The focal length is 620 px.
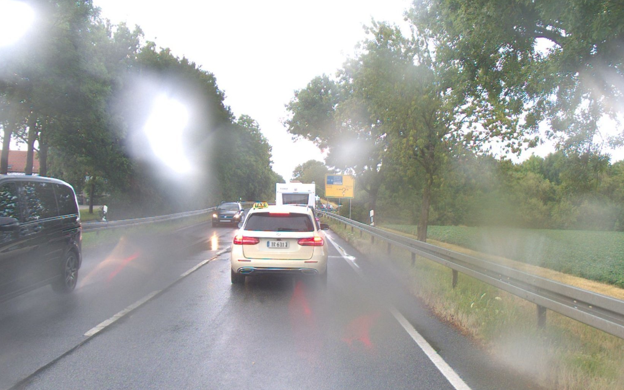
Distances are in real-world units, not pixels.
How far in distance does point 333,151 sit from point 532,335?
37489 millimetres

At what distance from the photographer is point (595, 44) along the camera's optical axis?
23.7 ft

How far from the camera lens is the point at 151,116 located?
116 ft

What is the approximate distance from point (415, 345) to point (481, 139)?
25.9m

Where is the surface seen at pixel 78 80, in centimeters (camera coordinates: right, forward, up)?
(-1044, 2756, 487)

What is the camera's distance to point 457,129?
28894mm

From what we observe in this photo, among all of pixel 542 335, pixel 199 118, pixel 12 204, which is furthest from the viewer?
pixel 199 118

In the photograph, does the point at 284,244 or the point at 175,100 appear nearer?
the point at 284,244

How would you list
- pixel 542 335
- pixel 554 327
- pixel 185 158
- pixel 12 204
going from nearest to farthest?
pixel 542 335 < pixel 554 327 < pixel 12 204 < pixel 185 158

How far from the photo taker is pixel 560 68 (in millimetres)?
8325

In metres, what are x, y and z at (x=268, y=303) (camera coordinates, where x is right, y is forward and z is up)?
(-0.75, 10.65, -1.79)

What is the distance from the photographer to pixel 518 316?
8394 mm

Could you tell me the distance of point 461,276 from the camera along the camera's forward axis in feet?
40.2

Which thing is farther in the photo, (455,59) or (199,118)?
(199,118)

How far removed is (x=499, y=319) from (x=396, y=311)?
6.53ft

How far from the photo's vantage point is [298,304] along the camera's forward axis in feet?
34.8

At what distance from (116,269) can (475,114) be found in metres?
20.0

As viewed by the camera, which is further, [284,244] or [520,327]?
[284,244]

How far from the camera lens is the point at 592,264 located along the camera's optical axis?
28.6 meters

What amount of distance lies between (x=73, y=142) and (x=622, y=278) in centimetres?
2858

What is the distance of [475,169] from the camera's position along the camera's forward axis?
28931mm

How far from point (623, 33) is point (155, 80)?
31751mm

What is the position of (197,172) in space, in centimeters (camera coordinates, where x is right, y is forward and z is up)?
(-1054, 5675, 202)
